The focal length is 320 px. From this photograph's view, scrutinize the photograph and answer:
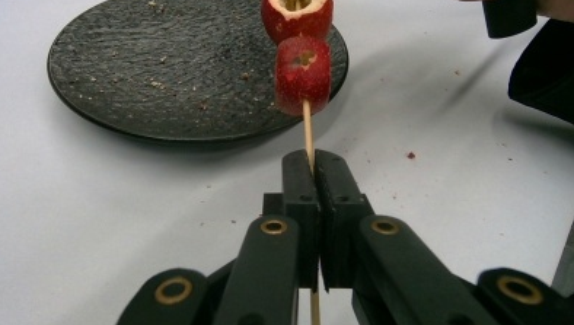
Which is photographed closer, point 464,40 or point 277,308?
point 277,308

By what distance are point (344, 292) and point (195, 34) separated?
8.93 inches

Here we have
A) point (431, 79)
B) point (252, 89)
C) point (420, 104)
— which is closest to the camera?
point (252, 89)

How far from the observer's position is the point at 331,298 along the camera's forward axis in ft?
0.46

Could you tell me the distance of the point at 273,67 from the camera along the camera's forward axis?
0.24 metres

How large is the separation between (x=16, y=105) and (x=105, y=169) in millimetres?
89

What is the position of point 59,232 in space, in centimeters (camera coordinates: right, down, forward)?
(-11.1, 3.4, 15.0)

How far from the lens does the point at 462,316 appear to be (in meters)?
0.05

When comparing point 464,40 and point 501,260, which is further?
point 464,40

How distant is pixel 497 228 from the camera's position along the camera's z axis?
0.578 ft

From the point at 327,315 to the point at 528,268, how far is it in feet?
0.35

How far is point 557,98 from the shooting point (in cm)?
20.6

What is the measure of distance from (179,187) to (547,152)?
243mm

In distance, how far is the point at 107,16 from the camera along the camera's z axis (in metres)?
0.24

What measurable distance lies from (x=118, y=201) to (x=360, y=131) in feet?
0.51

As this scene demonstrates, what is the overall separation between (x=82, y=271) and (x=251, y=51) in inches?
7.42

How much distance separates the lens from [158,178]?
0.18 metres

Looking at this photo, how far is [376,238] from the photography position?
0.07 meters

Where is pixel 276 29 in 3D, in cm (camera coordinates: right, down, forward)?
(-0.4, -5.2, 12.4)

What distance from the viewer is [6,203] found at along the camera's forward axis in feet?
0.51

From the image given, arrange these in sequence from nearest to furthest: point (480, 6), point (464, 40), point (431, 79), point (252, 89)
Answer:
point (252, 89) < point (431, 79) < point (464, 40) < point (480, 6)

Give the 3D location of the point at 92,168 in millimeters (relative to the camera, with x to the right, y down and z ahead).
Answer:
(-110, 3, 175)

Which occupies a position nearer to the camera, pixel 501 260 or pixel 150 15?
pixel 501 260
